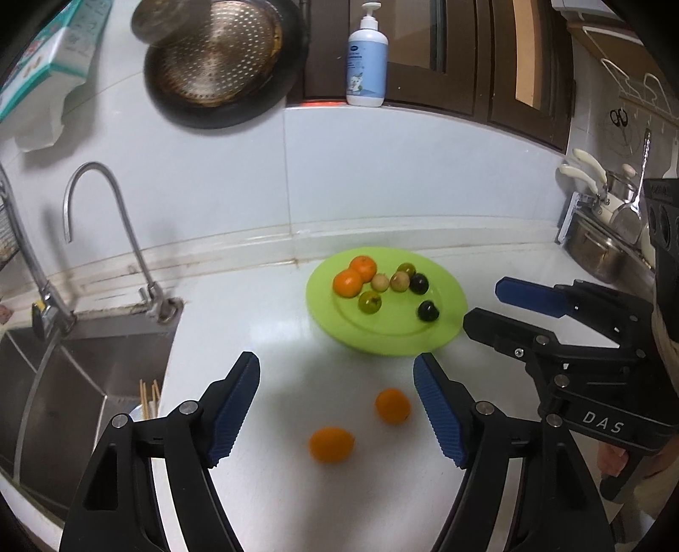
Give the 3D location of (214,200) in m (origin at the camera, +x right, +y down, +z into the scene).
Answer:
(-0.187, -0.134, 0.350)

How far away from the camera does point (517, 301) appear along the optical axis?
0.15 meters

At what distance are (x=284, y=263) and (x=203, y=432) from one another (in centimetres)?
37.5

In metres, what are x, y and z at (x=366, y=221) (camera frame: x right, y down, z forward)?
(0.050, -0.114, 0.431)

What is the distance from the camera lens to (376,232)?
17.02 inches

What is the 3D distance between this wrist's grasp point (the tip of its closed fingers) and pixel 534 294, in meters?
0.14

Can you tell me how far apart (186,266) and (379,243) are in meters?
0.34

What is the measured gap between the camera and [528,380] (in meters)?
0.24

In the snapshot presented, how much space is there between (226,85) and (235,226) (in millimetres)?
221

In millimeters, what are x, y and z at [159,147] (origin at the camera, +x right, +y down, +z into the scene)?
(-257, -205, 273)

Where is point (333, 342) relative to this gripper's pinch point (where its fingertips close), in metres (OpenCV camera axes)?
(-0.004, 0.029, 0.171)

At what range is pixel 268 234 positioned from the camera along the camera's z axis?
1.335ft

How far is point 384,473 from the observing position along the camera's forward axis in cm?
18.3

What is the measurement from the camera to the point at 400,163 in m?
0.38

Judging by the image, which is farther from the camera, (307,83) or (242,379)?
(307,83)

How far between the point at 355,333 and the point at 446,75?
19.07 inches

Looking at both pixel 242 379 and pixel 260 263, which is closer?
pixel 242 379

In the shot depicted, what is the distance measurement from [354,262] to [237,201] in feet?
0.66

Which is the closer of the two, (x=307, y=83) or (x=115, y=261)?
(x=307, y=83)

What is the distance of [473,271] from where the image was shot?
0.42 metres

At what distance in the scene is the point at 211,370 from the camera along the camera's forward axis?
264mm

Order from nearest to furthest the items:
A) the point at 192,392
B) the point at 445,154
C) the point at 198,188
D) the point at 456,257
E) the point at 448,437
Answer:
the point at 448,437, the point at 192,392, the point at 198,188, the point at 445,154, the point at 456,257

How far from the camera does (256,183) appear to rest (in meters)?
0.35

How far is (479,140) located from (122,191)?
0.61 meters

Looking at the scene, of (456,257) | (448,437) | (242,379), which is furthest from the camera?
(456,257)

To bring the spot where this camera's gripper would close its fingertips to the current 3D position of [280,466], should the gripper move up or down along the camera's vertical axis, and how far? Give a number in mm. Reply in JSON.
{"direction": "down", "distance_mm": 122}

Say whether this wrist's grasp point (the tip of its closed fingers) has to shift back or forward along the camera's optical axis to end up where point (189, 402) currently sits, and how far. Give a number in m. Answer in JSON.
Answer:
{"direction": "back", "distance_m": 0.058}
